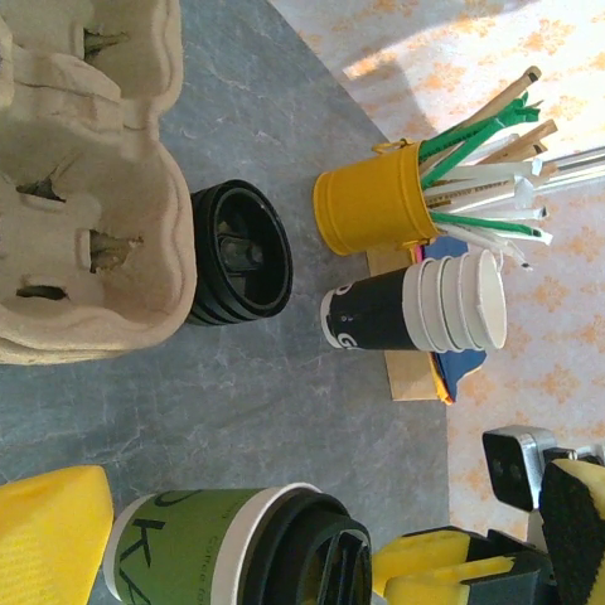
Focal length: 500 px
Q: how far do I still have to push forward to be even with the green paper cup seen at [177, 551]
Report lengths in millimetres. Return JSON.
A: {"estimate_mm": 92}
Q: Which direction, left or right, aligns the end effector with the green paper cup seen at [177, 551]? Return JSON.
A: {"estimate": "left"}
